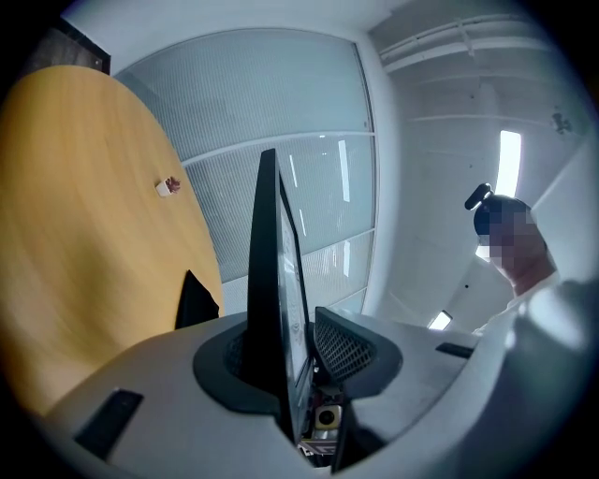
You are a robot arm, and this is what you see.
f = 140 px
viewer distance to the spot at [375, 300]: 2.6 m
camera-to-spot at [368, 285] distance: 2.2 m
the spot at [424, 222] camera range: 2.0 m
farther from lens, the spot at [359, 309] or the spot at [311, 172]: the spot at [359, 309]
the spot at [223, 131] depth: 0.8 m
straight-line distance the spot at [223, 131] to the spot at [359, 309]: 3.3 m
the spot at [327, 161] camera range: 1.2 m
